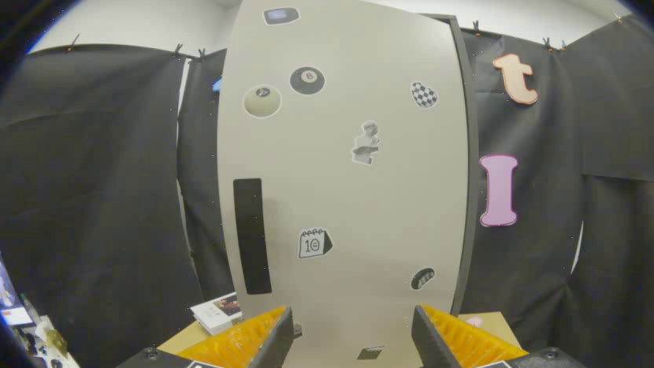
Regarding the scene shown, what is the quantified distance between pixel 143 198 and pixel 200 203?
11.05 inches

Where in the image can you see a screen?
(5, 287)

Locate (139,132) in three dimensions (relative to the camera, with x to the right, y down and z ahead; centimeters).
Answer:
(-81.1, -28.1, 84.4)

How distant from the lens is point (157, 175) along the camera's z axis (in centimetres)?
93.5

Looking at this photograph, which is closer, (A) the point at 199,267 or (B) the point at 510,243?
(B) the point at 510,243

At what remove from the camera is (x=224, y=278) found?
1.030 meters

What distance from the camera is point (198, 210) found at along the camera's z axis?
3.439 feet

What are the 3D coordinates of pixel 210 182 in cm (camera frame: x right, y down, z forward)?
(-50.8, -1.9, 102.9)

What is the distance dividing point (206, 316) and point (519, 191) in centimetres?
122.1

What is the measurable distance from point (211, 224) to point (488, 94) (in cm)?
131.9

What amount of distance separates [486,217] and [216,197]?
109.9 centimetres

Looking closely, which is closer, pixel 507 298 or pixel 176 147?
pixel 507 298

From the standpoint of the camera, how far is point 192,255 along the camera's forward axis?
1.081 meters

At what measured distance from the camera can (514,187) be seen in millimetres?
766

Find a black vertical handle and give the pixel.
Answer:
(251, 236)

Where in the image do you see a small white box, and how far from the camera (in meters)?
(217, 312), 0.671 meters

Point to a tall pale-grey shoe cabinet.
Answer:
(347, 192)

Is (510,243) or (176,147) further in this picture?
(176,147)

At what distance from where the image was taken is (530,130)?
2.373ft

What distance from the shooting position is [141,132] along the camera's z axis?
2.804ft

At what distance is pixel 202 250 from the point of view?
1058mm
